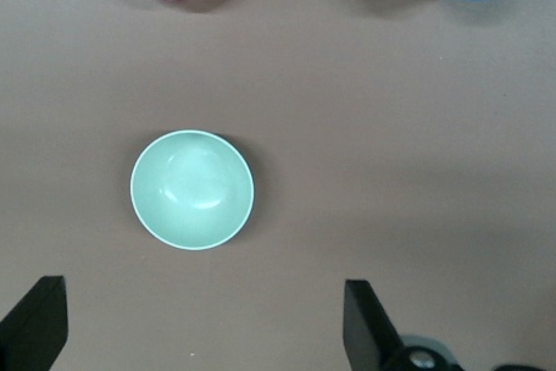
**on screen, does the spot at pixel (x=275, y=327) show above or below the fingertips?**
In the camera image, the spot at pixel (x=275, y=327) is below the fingertips.

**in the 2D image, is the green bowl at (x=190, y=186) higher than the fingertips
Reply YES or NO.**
YES.

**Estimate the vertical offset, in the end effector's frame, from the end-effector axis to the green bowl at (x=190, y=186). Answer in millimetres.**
It's 68 mm down.

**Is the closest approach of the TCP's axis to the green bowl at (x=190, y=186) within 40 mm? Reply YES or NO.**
NO

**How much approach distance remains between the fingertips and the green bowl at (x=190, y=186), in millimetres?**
I'd say 395 mm.

